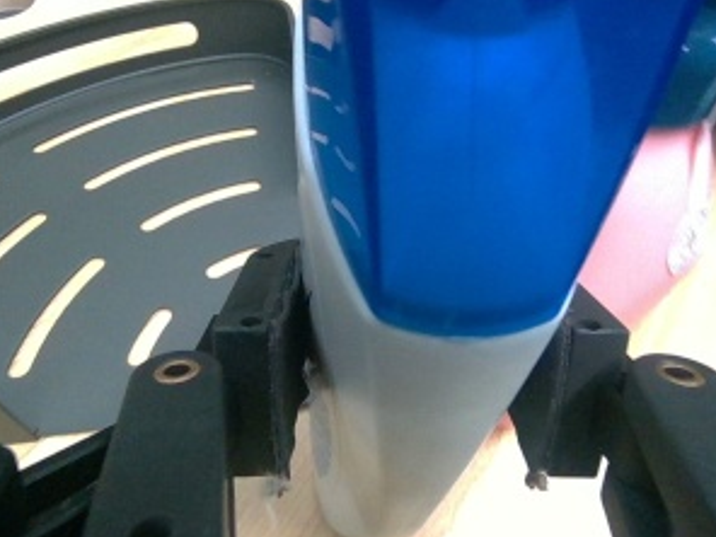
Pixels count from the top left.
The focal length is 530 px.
Of point x=25, y=81 and the black slotted rack seen at x=18, y=221, the one in front from the camera's view is the black slotted rack seen at x=18, y=221.
The distance between the camera and point x=185, y=27 comes out to 30 cm.
Point x=530, y=518 is at a depth of 16 cm.
